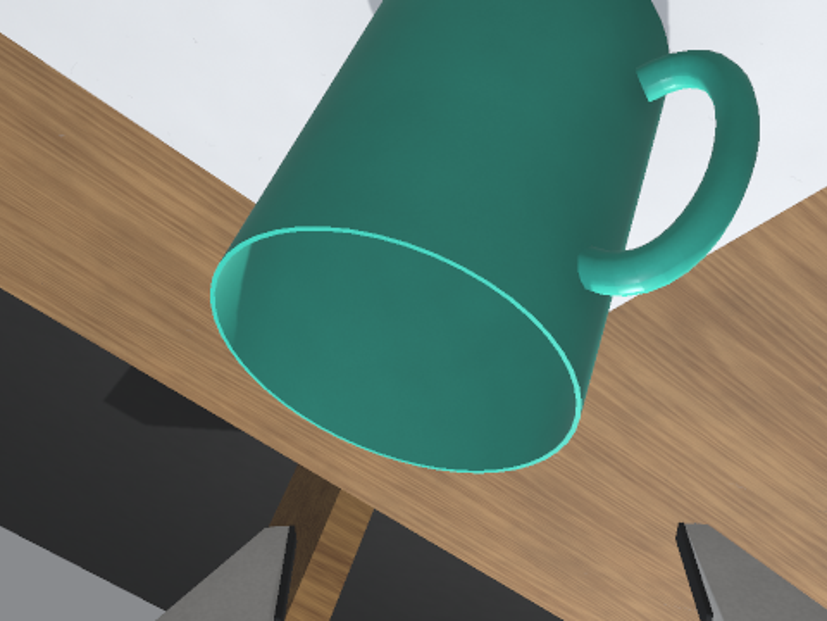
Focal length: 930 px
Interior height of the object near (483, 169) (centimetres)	12.1
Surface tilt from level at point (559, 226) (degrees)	90
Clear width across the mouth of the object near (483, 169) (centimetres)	9.1
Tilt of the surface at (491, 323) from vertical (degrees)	0
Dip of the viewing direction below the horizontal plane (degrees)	35
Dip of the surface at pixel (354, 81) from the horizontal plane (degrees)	89
